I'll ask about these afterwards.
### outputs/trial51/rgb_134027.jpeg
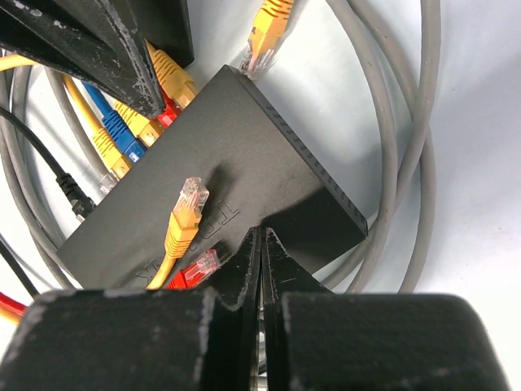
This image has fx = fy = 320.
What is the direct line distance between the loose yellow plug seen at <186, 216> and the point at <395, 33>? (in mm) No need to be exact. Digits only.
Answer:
135
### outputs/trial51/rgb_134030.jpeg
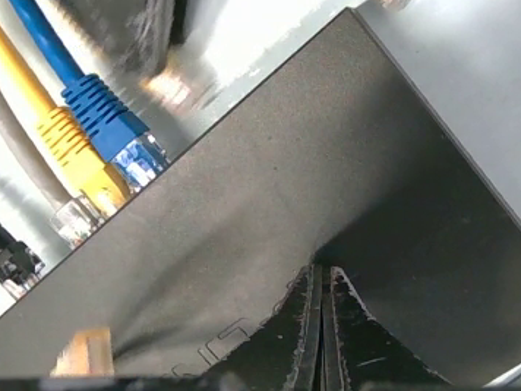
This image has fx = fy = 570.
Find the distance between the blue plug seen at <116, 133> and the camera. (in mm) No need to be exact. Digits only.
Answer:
164
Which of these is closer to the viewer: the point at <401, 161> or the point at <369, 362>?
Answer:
point at <369, 362>
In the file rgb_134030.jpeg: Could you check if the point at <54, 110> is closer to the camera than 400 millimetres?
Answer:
yes
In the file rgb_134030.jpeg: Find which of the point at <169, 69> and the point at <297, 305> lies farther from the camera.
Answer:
point at <169, 69>
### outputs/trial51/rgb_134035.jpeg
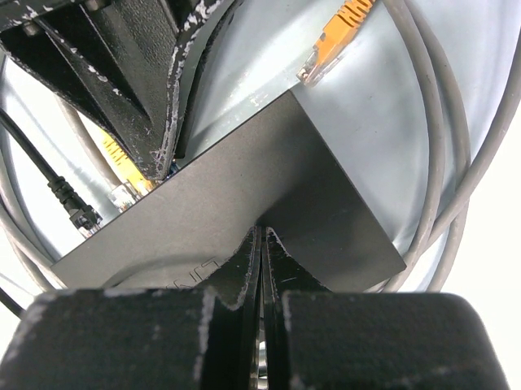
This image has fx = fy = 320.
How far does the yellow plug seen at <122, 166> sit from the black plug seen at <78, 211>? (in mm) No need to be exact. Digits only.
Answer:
38
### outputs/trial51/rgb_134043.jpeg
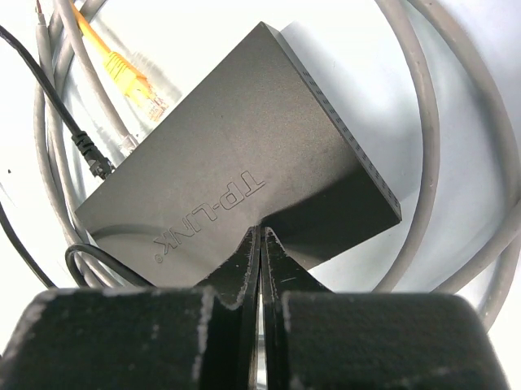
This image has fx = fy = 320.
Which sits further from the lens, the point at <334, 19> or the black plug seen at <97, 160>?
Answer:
black plug seen at <97, 160>
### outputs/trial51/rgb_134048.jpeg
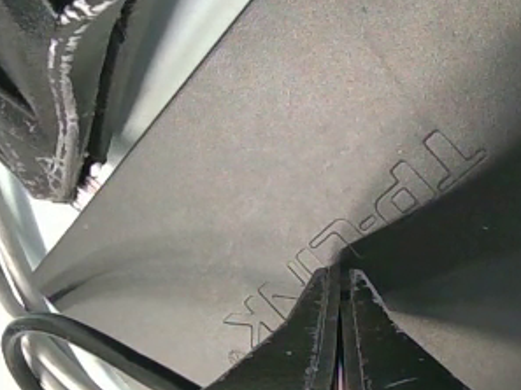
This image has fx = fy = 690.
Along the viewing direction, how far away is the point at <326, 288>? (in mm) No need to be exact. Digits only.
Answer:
133
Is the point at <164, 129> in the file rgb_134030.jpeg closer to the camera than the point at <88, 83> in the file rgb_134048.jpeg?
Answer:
no
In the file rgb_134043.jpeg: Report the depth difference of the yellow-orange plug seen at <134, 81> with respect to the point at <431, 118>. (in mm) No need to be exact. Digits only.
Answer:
40
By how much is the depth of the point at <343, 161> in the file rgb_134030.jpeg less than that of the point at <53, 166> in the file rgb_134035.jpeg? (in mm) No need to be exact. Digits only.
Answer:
48
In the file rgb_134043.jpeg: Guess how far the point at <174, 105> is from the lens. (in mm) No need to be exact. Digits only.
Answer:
187
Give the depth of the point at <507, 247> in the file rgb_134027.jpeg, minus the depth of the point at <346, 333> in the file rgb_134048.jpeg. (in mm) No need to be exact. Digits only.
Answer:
53
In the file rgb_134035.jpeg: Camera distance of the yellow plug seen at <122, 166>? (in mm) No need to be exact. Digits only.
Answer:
165
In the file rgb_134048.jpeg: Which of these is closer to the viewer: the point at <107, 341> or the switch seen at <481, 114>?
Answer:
switch seen at <481, 114>
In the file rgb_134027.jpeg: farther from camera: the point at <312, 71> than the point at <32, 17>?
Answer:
yes
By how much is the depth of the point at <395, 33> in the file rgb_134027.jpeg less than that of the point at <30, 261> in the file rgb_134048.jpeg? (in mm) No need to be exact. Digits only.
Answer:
58
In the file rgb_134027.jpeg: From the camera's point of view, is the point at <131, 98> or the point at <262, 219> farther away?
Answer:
point at <262, 219>
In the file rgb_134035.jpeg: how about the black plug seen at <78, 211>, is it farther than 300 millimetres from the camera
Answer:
no
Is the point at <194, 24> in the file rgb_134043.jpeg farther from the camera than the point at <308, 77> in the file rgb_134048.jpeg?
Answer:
yes
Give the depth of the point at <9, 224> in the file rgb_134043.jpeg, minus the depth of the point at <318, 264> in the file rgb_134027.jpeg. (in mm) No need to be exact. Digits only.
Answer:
101
